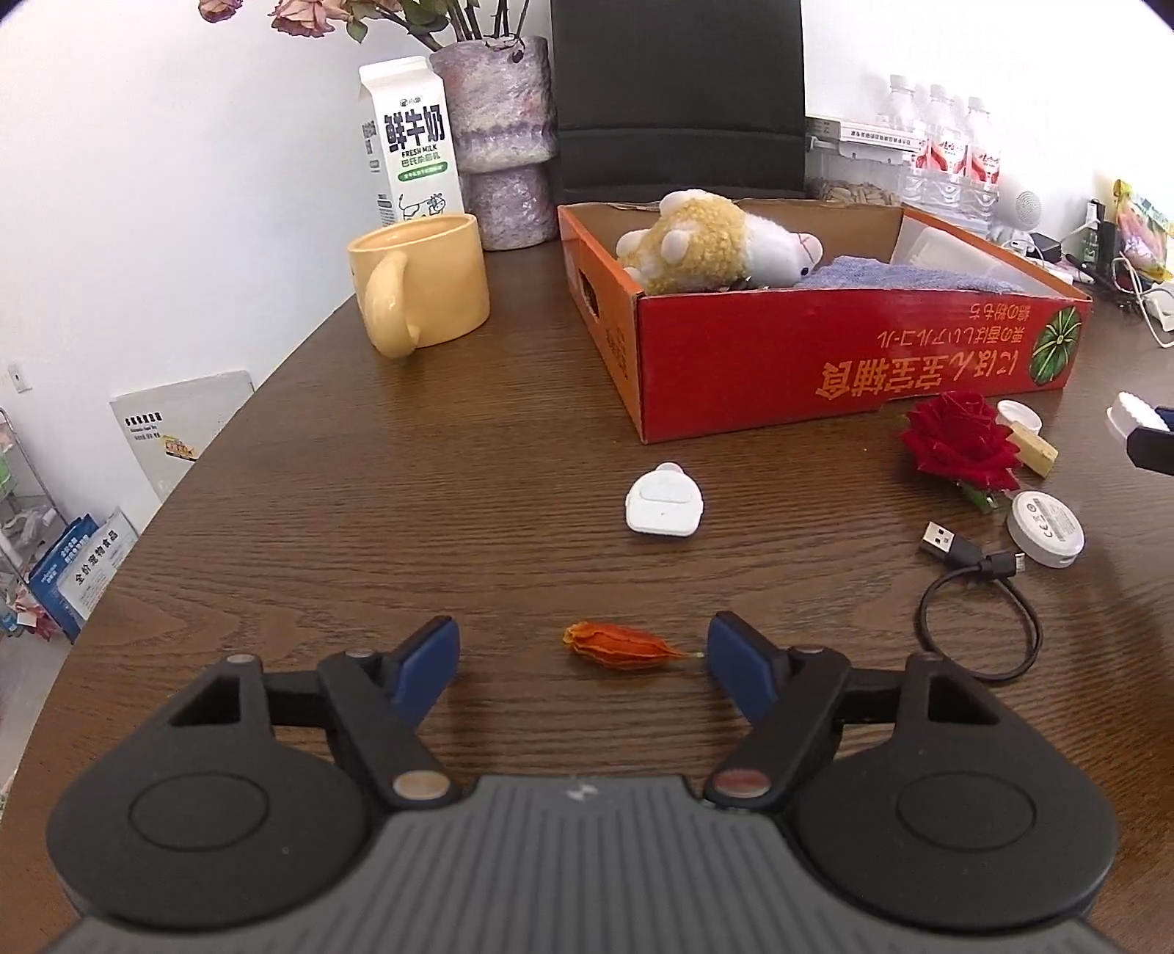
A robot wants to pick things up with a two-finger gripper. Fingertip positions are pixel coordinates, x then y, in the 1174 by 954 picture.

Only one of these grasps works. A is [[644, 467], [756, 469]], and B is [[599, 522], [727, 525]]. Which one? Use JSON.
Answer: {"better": "B", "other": "misses"}

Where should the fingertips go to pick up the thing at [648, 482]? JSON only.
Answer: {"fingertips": [[599, 510], [728, 513]]}

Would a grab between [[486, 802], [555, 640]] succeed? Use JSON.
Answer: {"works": false, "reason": "slips"}

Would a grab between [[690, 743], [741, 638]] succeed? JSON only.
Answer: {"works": false, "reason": "misses"}

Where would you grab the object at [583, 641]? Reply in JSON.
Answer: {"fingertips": [[610, 704], [638, 615]]}

